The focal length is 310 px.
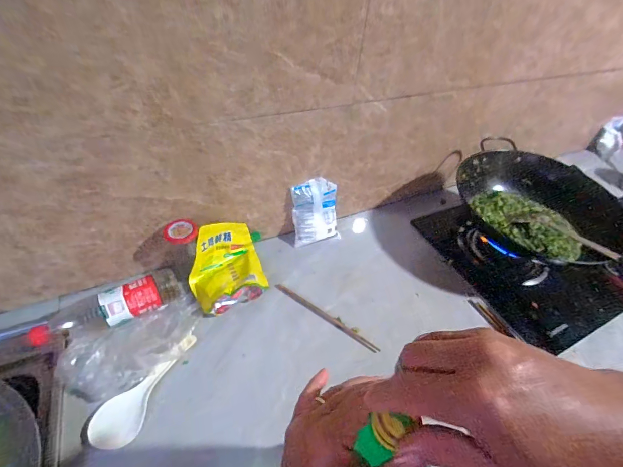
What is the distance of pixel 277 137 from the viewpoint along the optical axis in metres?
0.588

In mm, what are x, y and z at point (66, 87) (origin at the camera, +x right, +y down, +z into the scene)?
(-318, -190, 406)

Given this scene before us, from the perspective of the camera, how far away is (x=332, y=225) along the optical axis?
745 millimetres

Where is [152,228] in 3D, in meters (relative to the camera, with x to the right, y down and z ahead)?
(-0.308, -0.009, 0.603)

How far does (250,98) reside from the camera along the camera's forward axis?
0.520m

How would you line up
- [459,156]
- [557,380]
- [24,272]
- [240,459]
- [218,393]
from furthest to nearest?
[459,156] → [24,272] → [218,393] → [240,459] → [557,380]

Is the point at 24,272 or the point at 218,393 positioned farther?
the point at 24,272

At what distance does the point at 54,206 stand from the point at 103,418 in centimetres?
33.9

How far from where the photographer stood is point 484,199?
770mm

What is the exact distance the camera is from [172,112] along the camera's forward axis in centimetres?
47.9

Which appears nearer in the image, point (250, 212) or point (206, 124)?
point (206, 124)

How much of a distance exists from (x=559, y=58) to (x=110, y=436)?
1.302m

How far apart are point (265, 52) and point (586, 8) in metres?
0.833

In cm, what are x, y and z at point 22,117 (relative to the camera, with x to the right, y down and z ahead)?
(-38.2, -15.3, 41.1)

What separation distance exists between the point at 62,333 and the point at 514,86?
115.2 cm

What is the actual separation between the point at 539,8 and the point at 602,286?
0.607 m

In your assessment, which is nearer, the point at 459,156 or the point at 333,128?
the point at 333,128

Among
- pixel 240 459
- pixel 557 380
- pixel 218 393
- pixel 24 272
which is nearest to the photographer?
pixel 557 380

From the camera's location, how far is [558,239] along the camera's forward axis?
2.292 ft

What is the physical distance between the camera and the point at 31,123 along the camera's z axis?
1.372 feet

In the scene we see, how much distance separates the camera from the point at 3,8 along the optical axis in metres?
0.337

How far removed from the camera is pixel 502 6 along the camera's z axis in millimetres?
641

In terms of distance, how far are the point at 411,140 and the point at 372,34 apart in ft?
0.964
